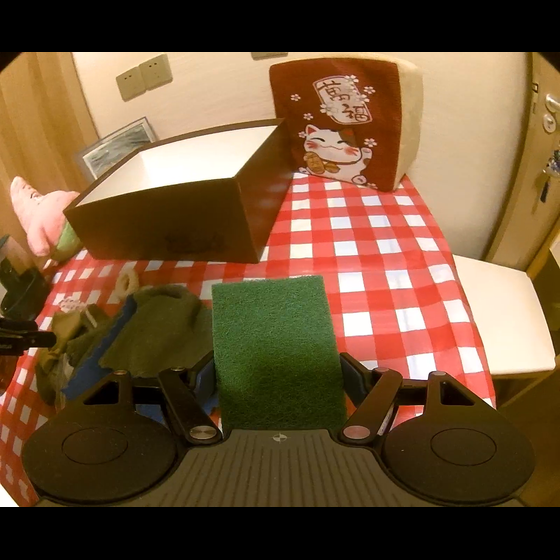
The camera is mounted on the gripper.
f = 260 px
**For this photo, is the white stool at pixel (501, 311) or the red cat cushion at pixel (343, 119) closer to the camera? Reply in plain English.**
The red cat cushion.

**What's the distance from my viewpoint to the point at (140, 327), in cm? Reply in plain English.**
Somewhere near 21.3 centimeters.

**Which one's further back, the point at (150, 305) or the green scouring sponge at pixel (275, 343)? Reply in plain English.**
The point at (150, 305) is farther.

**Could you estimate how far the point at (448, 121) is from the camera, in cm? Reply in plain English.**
It's roughly 46.1 centimeters from the lens.

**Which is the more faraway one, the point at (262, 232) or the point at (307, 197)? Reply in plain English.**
That's the point at (307, 197).

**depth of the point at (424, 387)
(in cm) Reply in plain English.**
About 7.9 centimeters from the camera.

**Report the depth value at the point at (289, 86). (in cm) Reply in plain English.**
Around 33.1 centimeters.

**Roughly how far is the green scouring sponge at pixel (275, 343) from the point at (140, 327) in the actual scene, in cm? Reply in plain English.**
Roughly 15.3 centimeters in a straight line.

